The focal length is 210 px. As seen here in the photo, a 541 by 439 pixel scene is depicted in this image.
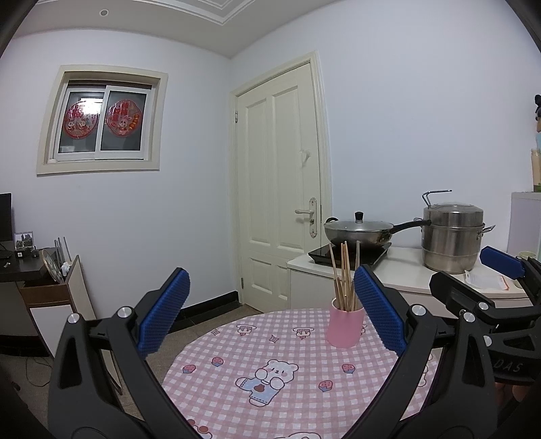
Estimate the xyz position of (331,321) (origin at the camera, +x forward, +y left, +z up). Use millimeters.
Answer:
(401, -131, -250)

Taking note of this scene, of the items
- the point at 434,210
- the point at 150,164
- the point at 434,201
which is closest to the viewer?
the point at 434,210

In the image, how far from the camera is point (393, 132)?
0.919m

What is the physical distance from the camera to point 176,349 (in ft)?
3.650

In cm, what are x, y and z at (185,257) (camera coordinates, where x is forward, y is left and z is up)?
(156.2, 69.8, -39.6)

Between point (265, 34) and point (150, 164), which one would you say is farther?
point (265, 34)

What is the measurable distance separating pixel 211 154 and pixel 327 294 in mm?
1478

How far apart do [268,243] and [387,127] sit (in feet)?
3.809

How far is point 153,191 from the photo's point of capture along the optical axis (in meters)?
1.378

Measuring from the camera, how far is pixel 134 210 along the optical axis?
1270 millimetres

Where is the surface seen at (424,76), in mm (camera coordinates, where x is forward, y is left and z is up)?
(730, -822, 709)

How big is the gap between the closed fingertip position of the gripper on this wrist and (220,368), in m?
0.369

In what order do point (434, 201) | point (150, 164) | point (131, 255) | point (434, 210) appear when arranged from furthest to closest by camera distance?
point (150, 164) > point (131, 255) > point (434, 201) > point (434, 210)

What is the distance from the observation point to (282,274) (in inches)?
59.91

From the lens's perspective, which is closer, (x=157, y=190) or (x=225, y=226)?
(x=157, y=190)

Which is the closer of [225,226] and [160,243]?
[160,243]

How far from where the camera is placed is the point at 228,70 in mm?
1803

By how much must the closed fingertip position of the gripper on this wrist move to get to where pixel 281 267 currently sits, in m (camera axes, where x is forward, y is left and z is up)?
(1.392, -0.069, -0.408)

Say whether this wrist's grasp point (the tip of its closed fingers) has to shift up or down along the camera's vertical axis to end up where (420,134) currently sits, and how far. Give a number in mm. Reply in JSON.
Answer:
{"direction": "up", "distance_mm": 409}

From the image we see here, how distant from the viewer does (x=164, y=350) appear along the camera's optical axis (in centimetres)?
107.4

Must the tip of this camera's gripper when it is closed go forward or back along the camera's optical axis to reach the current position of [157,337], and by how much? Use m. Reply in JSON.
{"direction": "back", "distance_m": 0.063}

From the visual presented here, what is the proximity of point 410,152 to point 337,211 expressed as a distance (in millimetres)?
543

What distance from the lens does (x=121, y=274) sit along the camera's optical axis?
117.1cm

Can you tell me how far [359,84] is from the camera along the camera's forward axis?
1005 millimetres

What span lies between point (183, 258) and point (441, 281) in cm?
171.0

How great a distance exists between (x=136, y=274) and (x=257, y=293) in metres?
1.021

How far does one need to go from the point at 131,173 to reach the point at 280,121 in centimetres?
115.8
